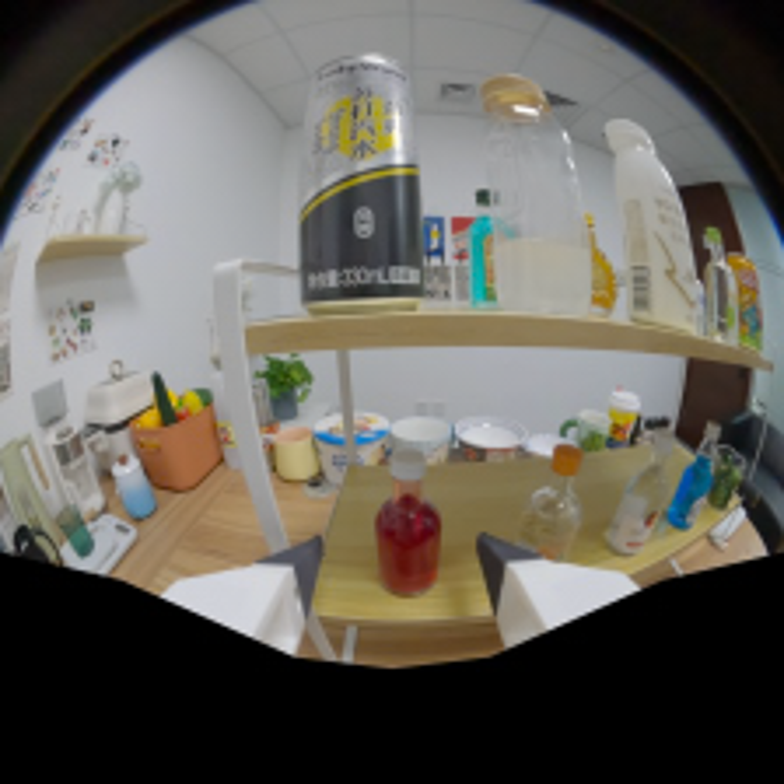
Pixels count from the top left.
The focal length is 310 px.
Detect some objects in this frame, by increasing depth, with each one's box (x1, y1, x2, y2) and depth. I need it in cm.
1. black and silver can: [301, 52, 424, 315]; 10.0 cm
2. clear glass bottle: [480, 74, 592, 315]; 10.5 cm
3. clear glass bottle: [522, 444, 581, 560]; 14.3 cm
4. red liquid bottle: [374, 452, 441, 595]; 14.8 cm
5. clear glass bottle: [584, 214, 616, 318]; 20.3 cm
6. blue bottle: [469, 189, 497, 308]; 20.7 cm
7. orange basket: [130, 406, 224, 490]; 48.9 cm
8. yellow cup: [609, 392, 640, 448]; 54.5 cm
9. yellow cup: [273, 427, 318, 480]; 54.9 cm
10. white plastic tub: [315, 413, 388, 486]; 55.8 cm
11. white bowl: [392, 416, 452, 466]; 58.6 cm
12. green potted plant: [256, 354, 315, 420]; 127.8 cm

